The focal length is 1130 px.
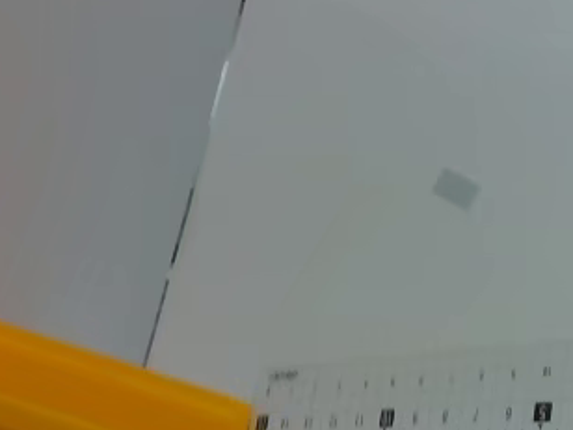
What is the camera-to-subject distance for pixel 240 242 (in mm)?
874

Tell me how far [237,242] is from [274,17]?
0.571 feet

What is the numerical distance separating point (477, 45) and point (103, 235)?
30.2cm

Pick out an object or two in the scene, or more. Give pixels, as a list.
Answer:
- clear ruler (479, 406)

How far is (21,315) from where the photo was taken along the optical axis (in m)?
0.720

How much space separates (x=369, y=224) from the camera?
846 mm

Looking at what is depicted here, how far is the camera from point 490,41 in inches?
32.65

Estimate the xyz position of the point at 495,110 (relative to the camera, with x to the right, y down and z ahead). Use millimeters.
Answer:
(152, -76, 825)

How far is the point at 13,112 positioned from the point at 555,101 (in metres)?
0.379

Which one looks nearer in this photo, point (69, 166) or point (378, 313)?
point (69, 166)

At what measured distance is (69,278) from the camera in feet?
2.501

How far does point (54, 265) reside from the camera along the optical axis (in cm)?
74.2

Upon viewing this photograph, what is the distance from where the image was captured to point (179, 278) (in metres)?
0.886

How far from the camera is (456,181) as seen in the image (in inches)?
32.64

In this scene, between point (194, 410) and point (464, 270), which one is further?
point (464, 270)

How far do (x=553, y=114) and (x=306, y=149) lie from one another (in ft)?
0.607

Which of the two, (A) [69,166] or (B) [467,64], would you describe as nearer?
(A) [69,166]

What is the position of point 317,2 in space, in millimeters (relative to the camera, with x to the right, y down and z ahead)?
(23, -160, 869)
